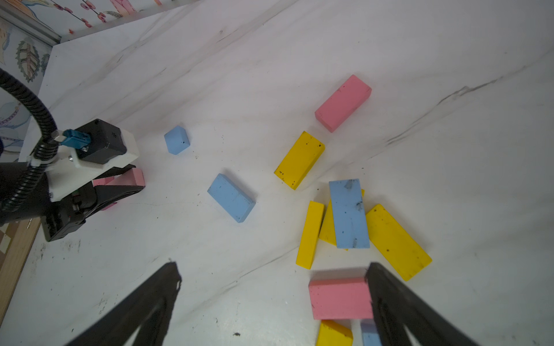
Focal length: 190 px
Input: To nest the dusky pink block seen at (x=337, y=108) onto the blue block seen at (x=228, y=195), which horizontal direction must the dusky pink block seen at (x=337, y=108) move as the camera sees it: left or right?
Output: left
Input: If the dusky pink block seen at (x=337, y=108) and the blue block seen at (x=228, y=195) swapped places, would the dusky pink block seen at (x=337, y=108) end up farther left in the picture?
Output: yes
